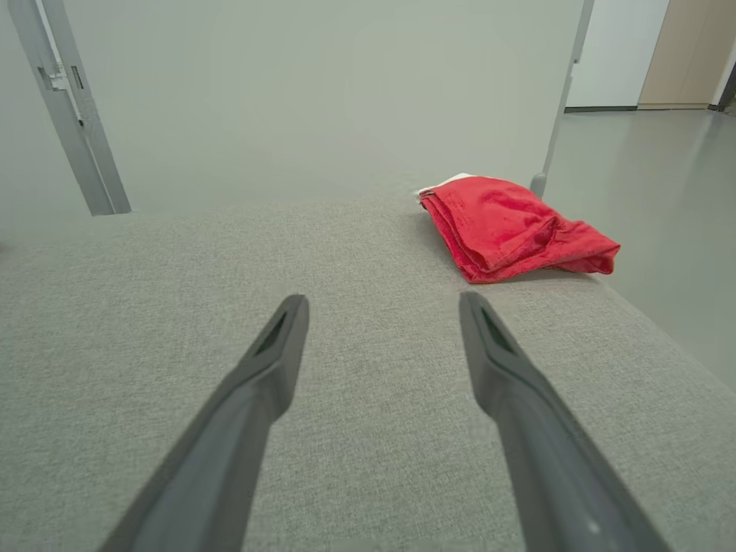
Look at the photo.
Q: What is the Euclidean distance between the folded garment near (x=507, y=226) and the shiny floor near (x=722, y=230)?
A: 1553mm
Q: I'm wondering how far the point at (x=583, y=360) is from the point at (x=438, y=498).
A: 148mm
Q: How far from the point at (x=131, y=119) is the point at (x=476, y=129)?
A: 704mm
